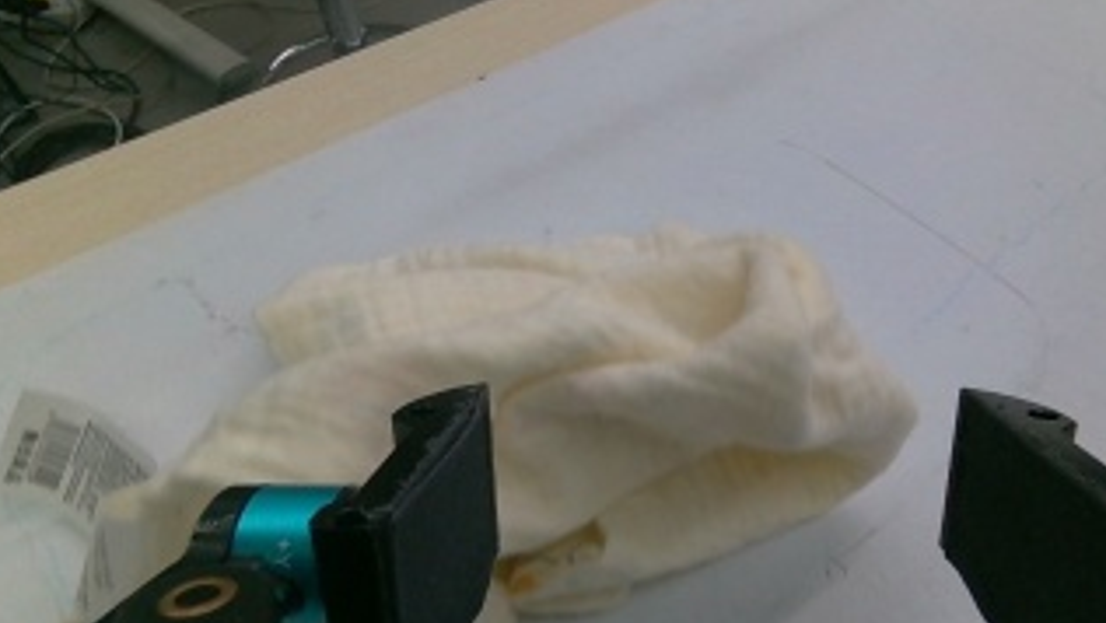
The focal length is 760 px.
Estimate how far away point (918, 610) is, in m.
0.199
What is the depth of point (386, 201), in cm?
27.7
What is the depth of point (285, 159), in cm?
29.3
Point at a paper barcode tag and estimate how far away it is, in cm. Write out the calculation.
Pixel: (71, 456)
Edges: (56, 496), (94, 413)
Apparent span = √((94 - 56)² + (496 - 413)²) = 91 px
True span ≈ 2.5 cm
Depth = focal length · true span / apparent span = 760 · 2.5 / 91 = 20.9 cm
